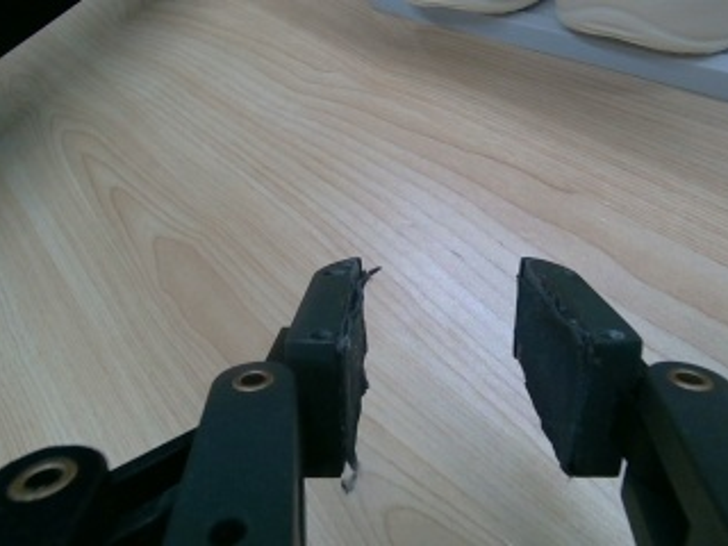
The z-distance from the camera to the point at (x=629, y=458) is 7.2 centimetres.
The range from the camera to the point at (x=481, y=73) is 23.6 centimetres.
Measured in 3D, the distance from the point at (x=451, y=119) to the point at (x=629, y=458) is 18.4 centimetres.
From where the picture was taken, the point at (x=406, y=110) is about 24.0 centimetres away.
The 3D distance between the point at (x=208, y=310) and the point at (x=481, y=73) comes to 16.8 centimetres.
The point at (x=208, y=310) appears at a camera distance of 21.5 centimetres.
